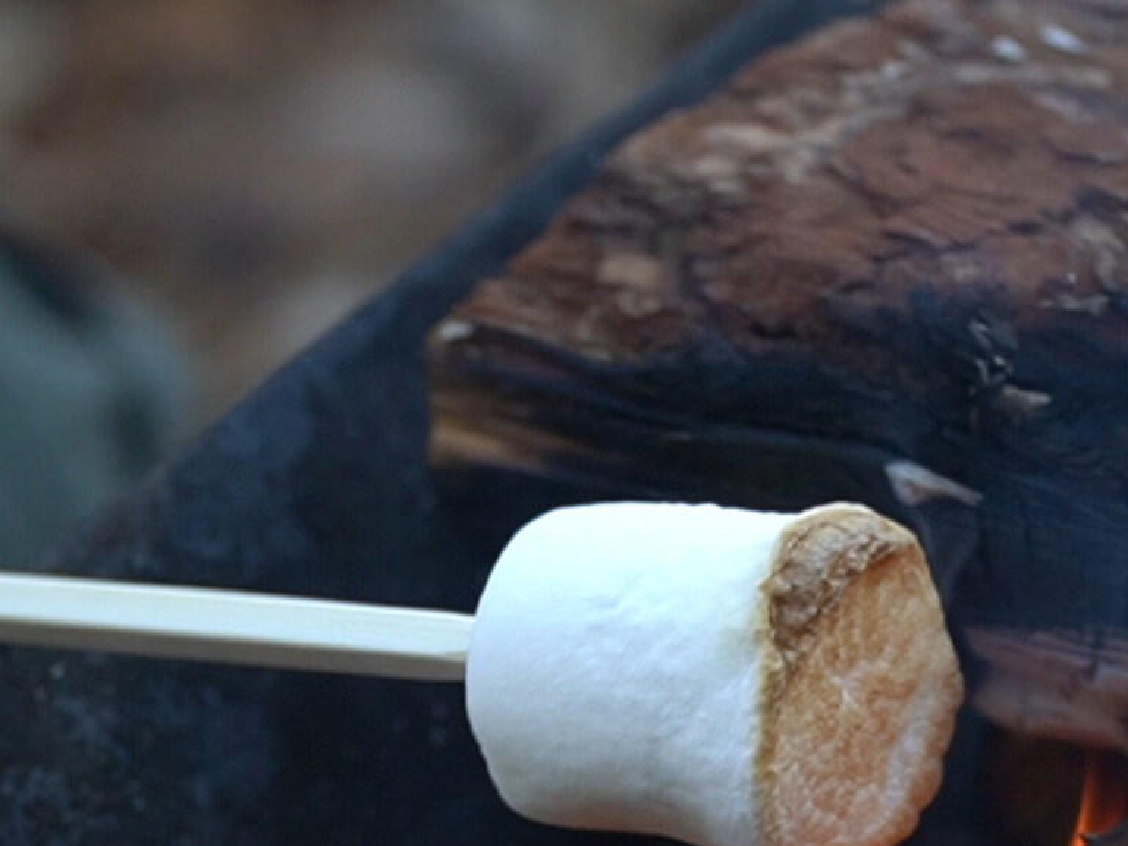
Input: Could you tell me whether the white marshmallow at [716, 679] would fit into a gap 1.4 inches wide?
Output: Yep
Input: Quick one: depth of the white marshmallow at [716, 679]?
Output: 17.2 centimeters
